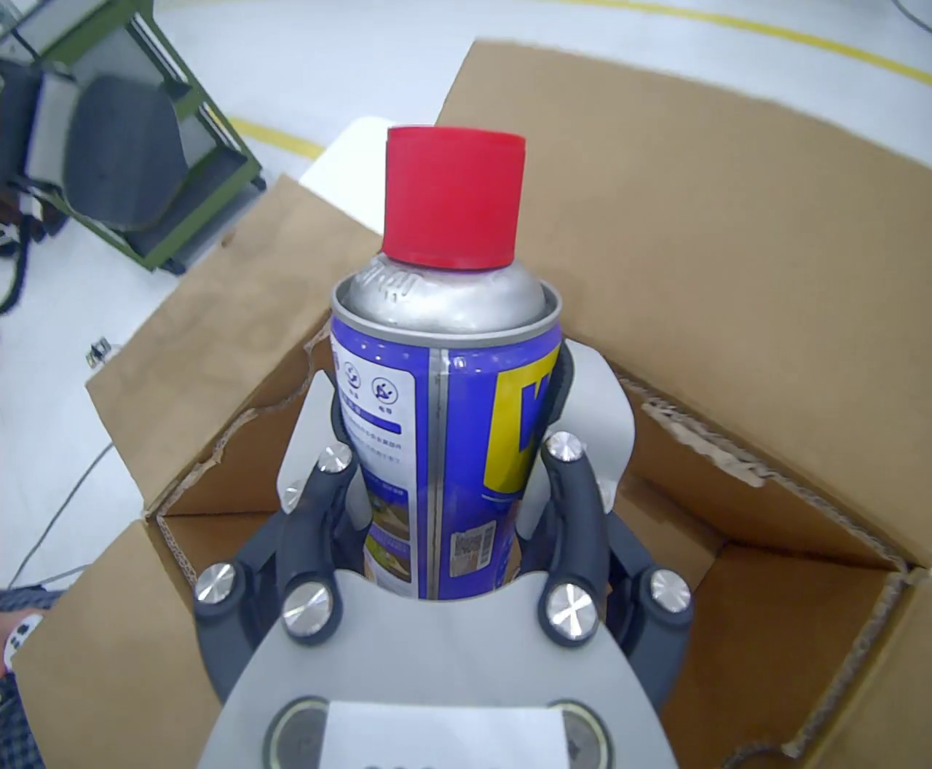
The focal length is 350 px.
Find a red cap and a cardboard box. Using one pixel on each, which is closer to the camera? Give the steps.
Red cap: pixel (451, 183), depth: about 7.2 cm
Cardboard box: pixel (739, 252), depth: about 13.1 cm
Compare the depths: 7.2 < 13.1
Closer: red cap
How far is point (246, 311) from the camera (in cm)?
23.7
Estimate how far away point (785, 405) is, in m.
0.127
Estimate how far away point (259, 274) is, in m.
0.244
